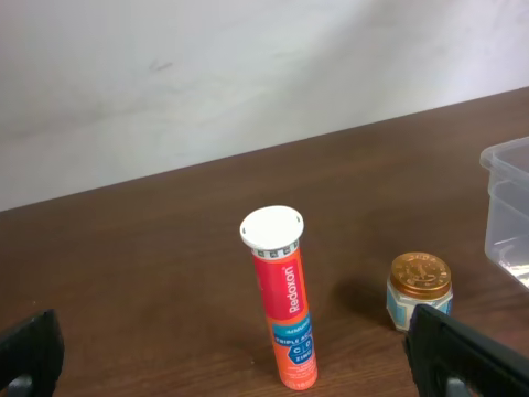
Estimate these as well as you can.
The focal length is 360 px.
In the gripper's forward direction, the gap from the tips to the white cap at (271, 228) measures 8 centimetres.
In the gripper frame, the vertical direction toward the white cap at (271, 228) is down.
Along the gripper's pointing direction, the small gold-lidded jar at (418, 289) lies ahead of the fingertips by 12 centimetres.
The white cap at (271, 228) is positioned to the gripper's right.
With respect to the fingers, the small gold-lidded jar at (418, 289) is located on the right.
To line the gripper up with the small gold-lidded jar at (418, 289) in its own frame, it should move 12 centimetres right and 9 centimetres down.
